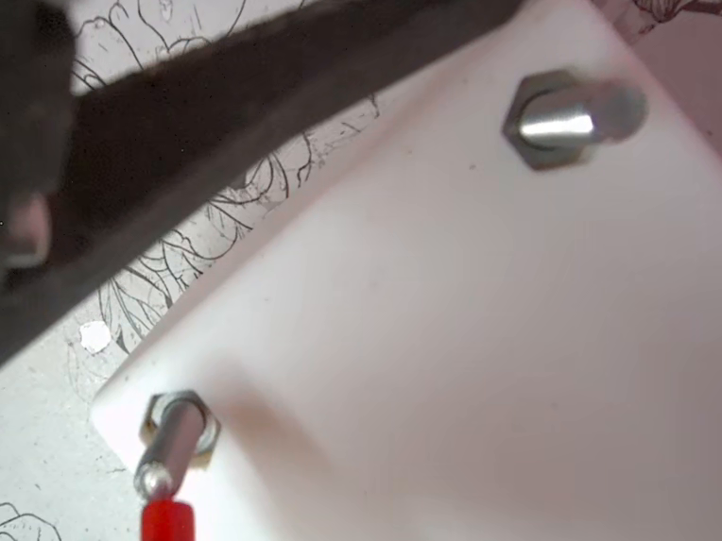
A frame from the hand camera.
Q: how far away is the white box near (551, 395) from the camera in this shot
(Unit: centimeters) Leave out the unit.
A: 11.9
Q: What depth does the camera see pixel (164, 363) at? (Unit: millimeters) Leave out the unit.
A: 113
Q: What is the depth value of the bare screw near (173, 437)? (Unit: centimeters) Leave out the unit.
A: 10.4
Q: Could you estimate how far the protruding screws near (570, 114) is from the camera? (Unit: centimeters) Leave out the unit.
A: 10.8
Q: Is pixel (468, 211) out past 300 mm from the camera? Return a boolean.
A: false
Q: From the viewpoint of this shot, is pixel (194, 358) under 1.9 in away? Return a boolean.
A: false
